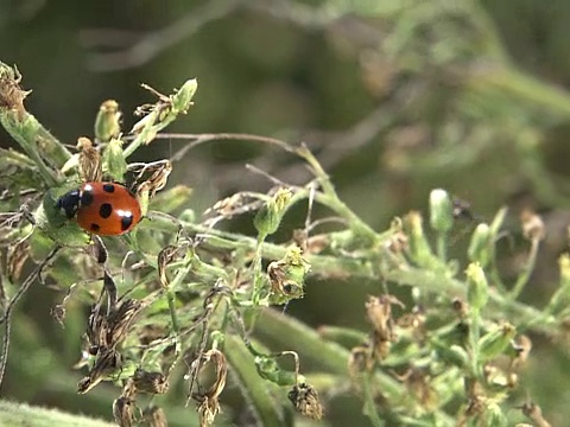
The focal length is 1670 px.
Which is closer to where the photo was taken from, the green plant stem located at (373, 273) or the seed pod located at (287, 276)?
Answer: the seed pod
